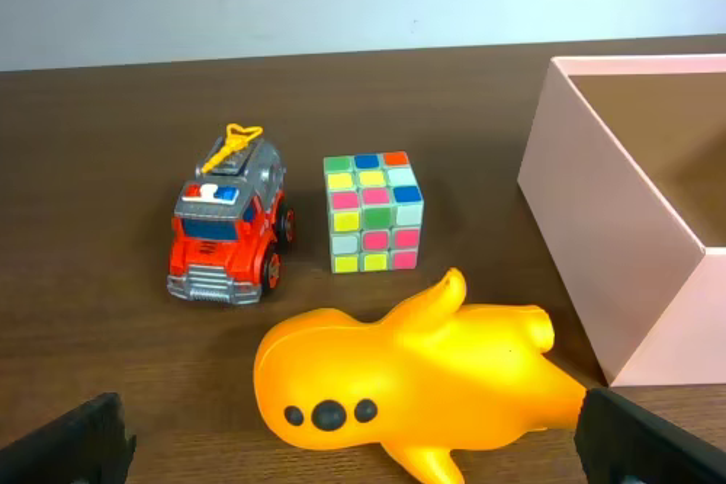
Query: From which side should air be blown at the truck to move it toward the photo's middle, left or right?
(1) left
(2) right
Result: (1) left
Query: To move the truck onto the spot of the yellow toy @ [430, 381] by the shortest path, which way does it go in the image, left or right?
(1) left
(2) right
Result: (2) right
Query: Is the claim 'the colourful puzzle cube @ [372, 185] is nearer the camera than the yellow toy' false?
(1) no
(2) yes
Result: (2) yes
